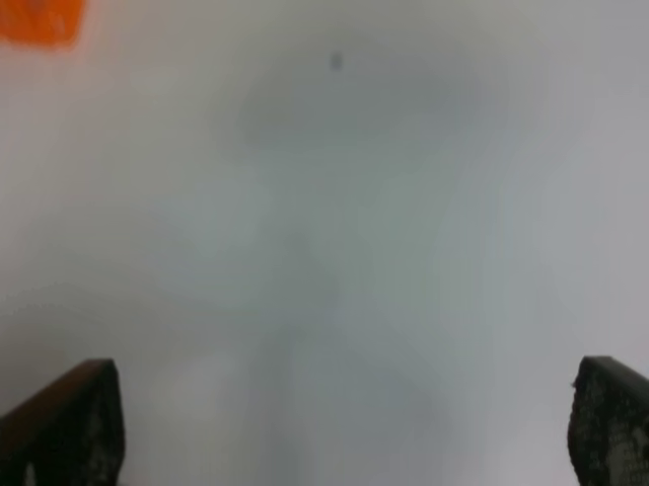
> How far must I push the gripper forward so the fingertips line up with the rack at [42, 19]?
0.302 m from the fingertips.
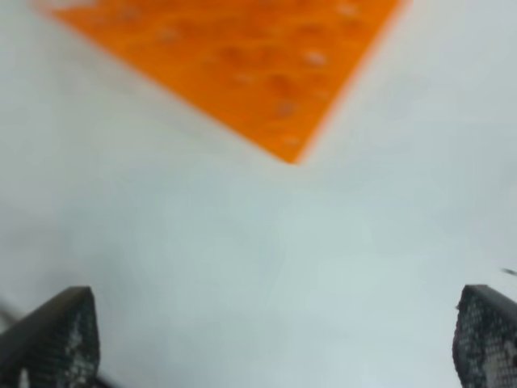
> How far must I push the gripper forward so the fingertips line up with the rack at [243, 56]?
0.234 m from the fingertips.
